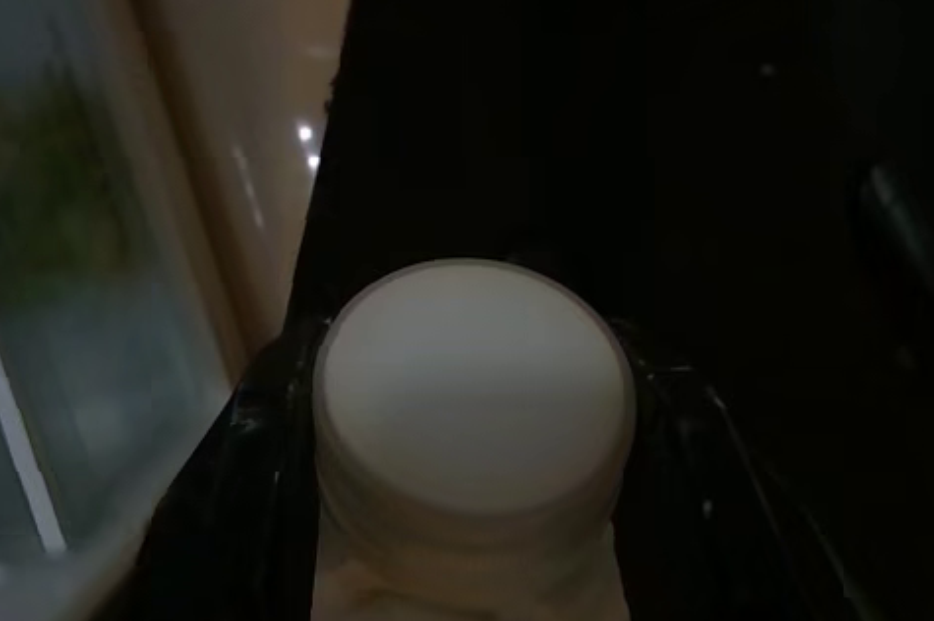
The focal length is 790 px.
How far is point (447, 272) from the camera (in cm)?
9.5
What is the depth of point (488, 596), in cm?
8.4
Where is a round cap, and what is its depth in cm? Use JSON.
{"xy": [474, 388], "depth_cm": 8.3}
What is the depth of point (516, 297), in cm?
9.3
